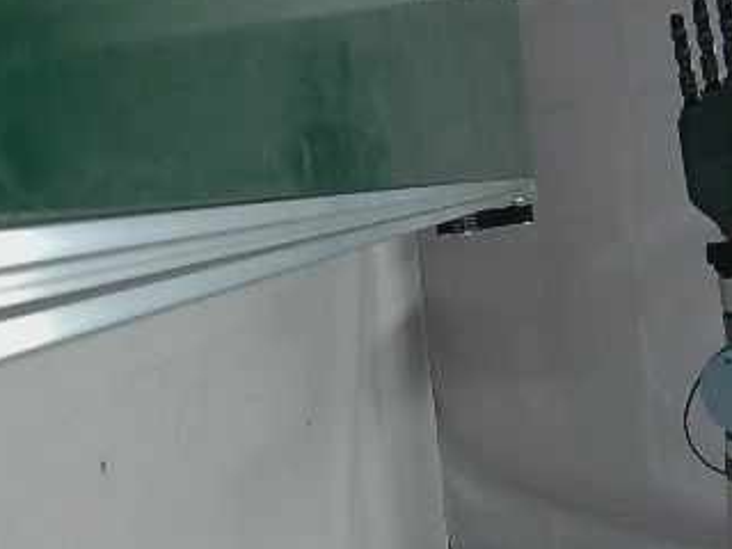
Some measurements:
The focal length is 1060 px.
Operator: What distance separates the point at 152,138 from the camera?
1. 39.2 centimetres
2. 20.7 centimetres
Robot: 2.
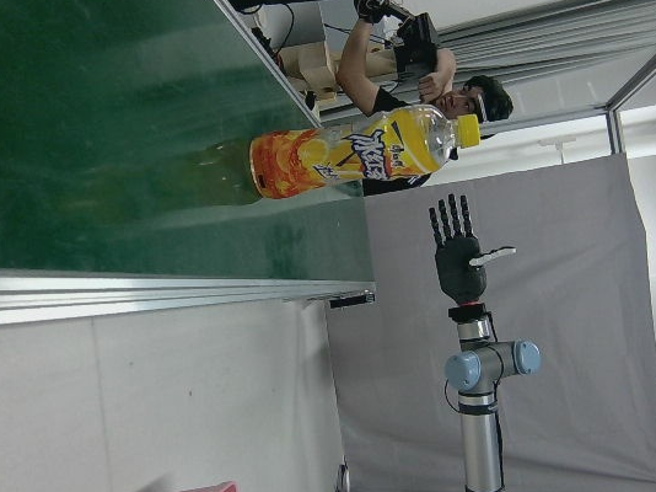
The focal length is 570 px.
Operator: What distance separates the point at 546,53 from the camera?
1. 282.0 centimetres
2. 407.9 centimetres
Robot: 1.
